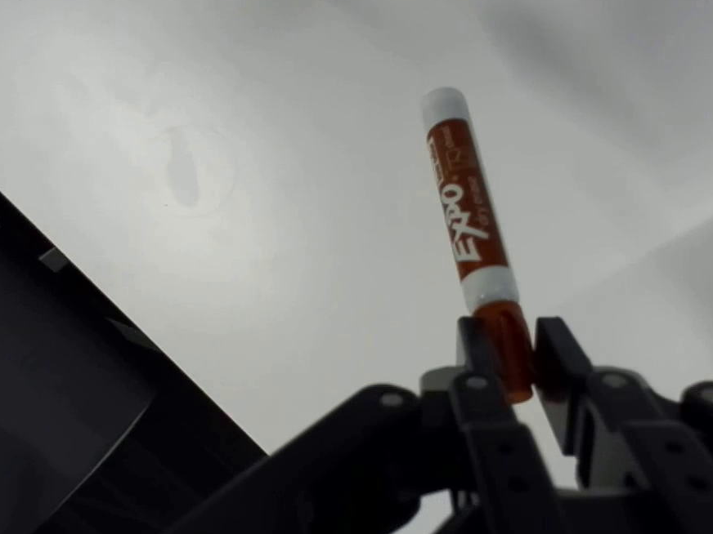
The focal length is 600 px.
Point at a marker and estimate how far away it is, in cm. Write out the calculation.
Pixel: (485, 272)
Edges: (453, 252), (501, 239)
Size in pixels = sqrt((501 - 453)^2 + (252 - 239)^2) = 50 px
True size ≈ 1.5 cm
Distance from the camera = focal length * true size / size in pixels = 600 * 1.5 / 50 = 18.0 cm
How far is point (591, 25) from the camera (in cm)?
28.3
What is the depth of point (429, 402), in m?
0.130
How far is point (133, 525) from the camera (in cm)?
123.2
